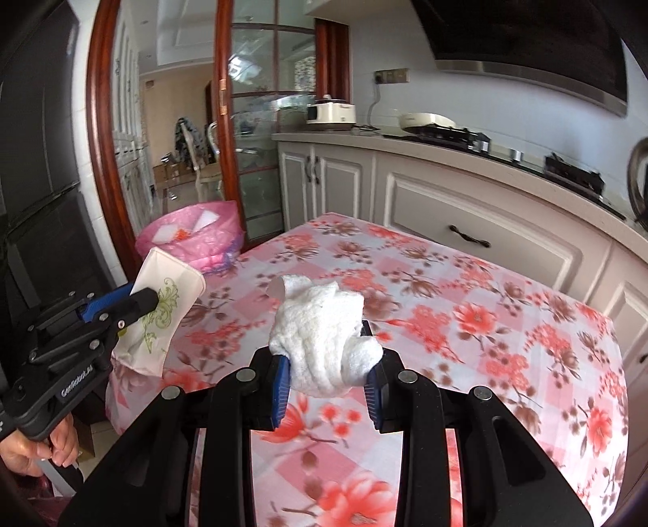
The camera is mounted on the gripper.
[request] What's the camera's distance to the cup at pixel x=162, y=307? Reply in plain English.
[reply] The camera is separated from the cup at pixel x=162, y=307 by 0.152 m.
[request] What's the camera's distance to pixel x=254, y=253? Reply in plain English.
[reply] The camera is separated from pixel x=254, y=253 by 0.501 m.
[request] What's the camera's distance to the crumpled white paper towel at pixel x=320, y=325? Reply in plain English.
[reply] The camera is separated from the crumpled white paper towel at pixel x=320, y=325 by 0.096 m.
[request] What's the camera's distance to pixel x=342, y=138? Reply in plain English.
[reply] The camera is separated from pixel x=342, y=138 by 0.817 m.
